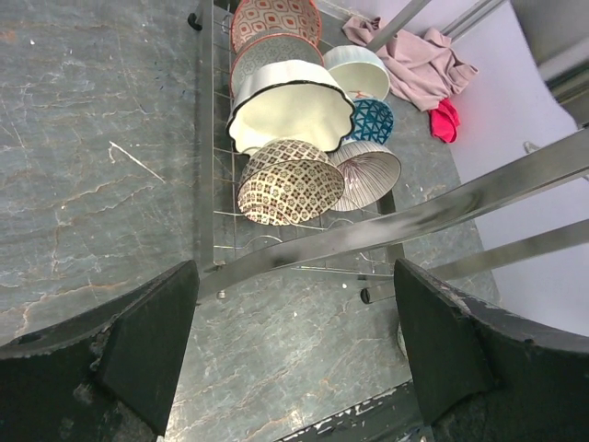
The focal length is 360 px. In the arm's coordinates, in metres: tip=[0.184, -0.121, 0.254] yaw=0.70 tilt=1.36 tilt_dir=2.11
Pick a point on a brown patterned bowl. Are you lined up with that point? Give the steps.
Brown patterned bowl: at (291, 183)
Going straight down, the gripper lands at: (138, 334)
Error right in the picture ~ 0.118 m
Error up in the picture ~ 0.163 m
Picture right, in the arm's axes = (cos(yaw), sin(yaw)) = (cos(0.70), sin(0.70)) = (0.765, 0.644)
Picture up, in the arm's axes = (-sin(yaw), cos(yaw)) = (-0.644, 0.765)
Move = error right * picture right + error up * picture up = 0.118 * (0.765, 0.644) + 0.163 * (-0.644, 0.765) = (-0.015, 0.201) m
New position = tip + move = (0.184, -0.121) + (-0.015, 0.201) = (0.169, 0.080) m
Distance to move = sqrt((-0.015)**2 + 0.201**2) = 0.202 m
Lined up (within 0.02 m)? 0.202 >= 0.02, so no
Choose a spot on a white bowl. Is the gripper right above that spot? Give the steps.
White bowl: at (291, 98)
Going straight down, the gripper lands at: (138, 334)
Error right in the picture ~ 0.084 m
Error up in the picture ~ 0.234 m
Picture right, in the arm's axes = (cos(yaw), sin(yaw)) = (cos(0.70), sin(0.70)) = (0.765, 0.644)
Picture up, in the arm's axes = (-sin(yaw), cos(yaw)) = (-0.644, 0.765)
Move = error right * picture right + error up * picture up = 0.084 * (0.765, 0.644) + 0.234 * (-0.644, 0.765) = (-0.086, 0.233) m
New position = tip + move = (0.184, -0.121) + (-0.086, 0.233) = (0.098, 0.112) m
Distance to move = sqrt((-0.086)**2 + 0.233**2) = 0.248 m
Lined up (within 0.02 m)? 0.248 >= 0.02, so no
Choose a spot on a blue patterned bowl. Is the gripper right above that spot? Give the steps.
Blue patterned bowl: at (373, 114)
Going straight down, the gripper lands at: (138, 334)
Error right in the picture ~ 0.212 m
Error up in the picture ~ 0.275 m
Picture right, in the arm's axes = (cos(yaw), sin(yaw)) = (cos(0.70), sin(0.70)) = (0.765, 0.644)
Picture up, in the arm's axes = (-sin(yaw), cos(yaw)) = (-0.644, 0.765)
Move = error right * picture right + error up * picture up = 0.212 * (0.765, 0.644) + 0.275 * (-0.644, 0.765) = (-0.015, 0.347) m
New position = tip + move = (0.184, -0.121) + (-0.015, 0.347) = (0.169, 0.226) m
Distance to move = sqrt((-0.015)**2 + 0.347**2) = 0.347 m
Lined up (within 0.02 m)? 0.347 >= 0.02, so no
